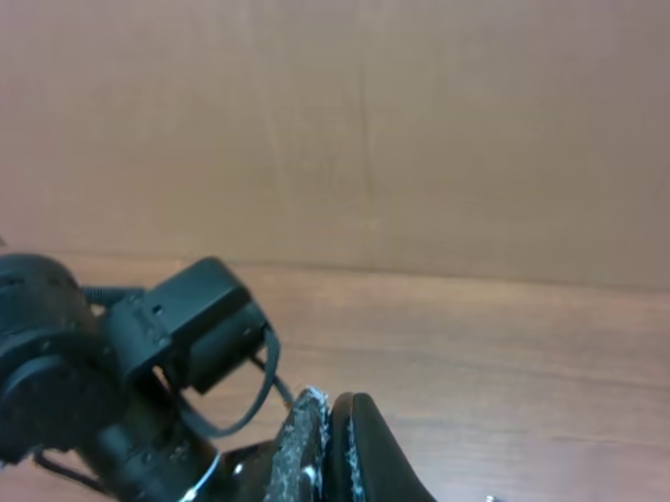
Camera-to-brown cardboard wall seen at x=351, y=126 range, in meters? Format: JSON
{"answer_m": 0.616}
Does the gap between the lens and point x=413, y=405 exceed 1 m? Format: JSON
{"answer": false}
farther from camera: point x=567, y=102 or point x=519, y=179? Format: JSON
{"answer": "point x=519, y=179"}
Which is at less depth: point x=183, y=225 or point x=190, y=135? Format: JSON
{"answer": "point x=190, y=135"}
